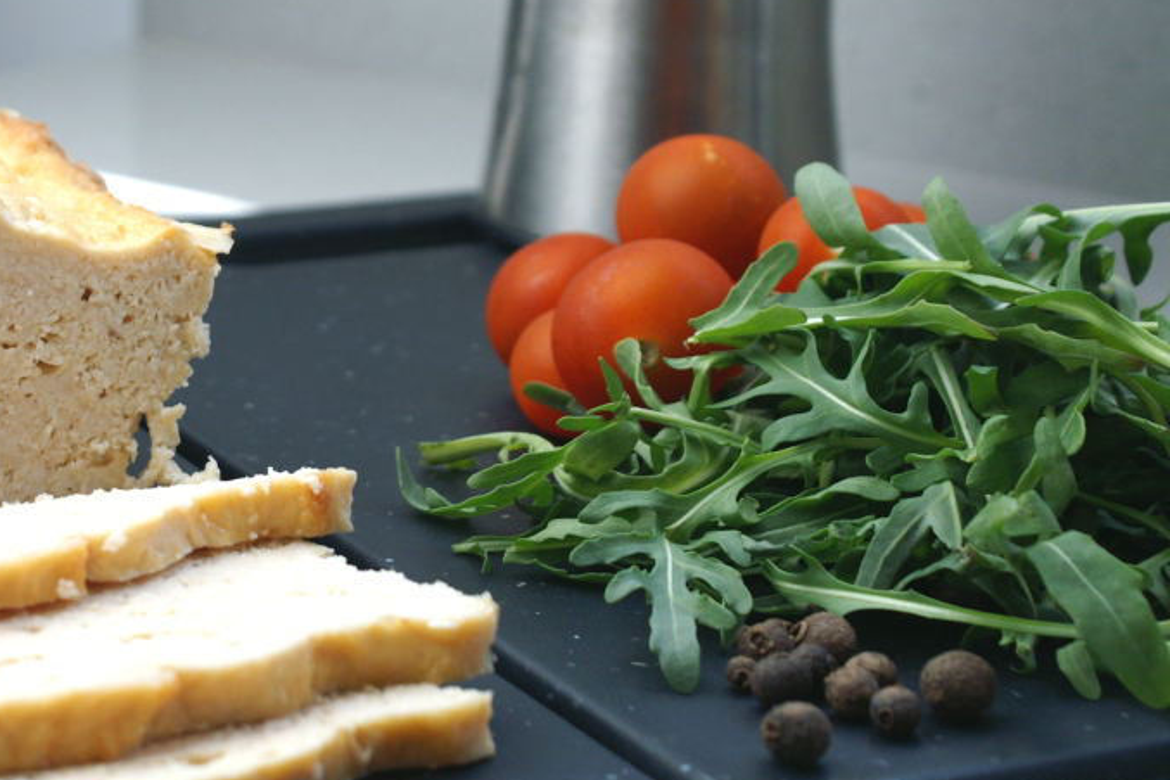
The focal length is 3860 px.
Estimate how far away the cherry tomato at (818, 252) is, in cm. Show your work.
Edges: (775, 291), (904, 212)
True span ≈ 2.3 cm
Span in pixels = sqrt((904 - 775)^2 + (291 - 212)^2) = 151 px
Depth = focal length * true span / span in pixels = 3860 * 2.3 / 151 = 58.8 cm
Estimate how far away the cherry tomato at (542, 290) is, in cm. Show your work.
Edges: (608, 239), (499, 357)
True span ≈ 2.4 cm
Span in pixels = sqrt((608 - 499)^2 + (357 - 239)^2) = 161 px
Depth = focal length * true span / span in pixels = 3860 * 2.4 / 161 = 57.5 cm
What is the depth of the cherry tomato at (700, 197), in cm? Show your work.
Edges: (626, 174), (767, 220)
True span ≈ 2.3 cm
Span in pixels = sqrt((767 - 626)^2 + (220 - 174)^2) = 148 px
Depth = focal length * true span / span in pixels = 3860 * 2.3 / 148 = 60.0 cm
